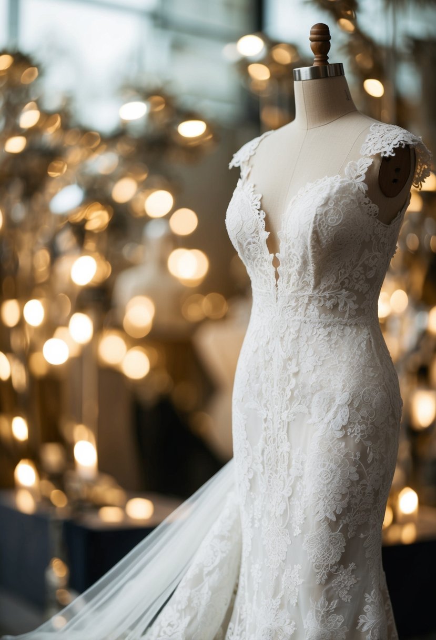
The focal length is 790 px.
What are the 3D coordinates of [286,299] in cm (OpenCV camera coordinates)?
(19, -6, 221)

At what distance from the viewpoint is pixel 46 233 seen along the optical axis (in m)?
4.52

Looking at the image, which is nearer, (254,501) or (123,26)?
(254,501)

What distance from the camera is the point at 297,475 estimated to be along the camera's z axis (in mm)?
2094

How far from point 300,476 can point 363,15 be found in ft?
8.12

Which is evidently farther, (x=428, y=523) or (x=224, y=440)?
(x=224, y=440)

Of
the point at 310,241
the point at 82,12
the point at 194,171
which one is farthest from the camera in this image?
the point at 194,171

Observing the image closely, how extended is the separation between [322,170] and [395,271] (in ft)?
5.92

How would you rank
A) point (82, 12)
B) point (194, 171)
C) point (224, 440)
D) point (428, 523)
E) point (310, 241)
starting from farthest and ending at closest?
point (194, 171), point (82, 12), point (224, 440), point (428, 523), point (310, 241)

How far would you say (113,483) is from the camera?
15.8ft

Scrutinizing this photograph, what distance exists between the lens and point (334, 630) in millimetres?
1993

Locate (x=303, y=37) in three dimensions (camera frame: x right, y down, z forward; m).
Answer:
(0.52, -1.70, 4.73)

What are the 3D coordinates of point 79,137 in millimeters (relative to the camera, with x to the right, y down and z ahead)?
(-792, -1046, 4496)

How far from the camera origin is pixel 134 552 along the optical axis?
2.59 m

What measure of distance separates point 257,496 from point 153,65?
680cm

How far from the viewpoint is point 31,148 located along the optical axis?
14.7ft

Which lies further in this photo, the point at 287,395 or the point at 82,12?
the point at 82,12

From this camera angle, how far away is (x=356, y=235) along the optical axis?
82.8 inches

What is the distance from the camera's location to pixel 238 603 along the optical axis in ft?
7.50

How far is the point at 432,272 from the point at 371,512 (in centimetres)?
351

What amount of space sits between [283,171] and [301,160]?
0.20 feet

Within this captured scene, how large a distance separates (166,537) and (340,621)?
0.73 m

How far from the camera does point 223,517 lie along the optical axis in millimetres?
2398
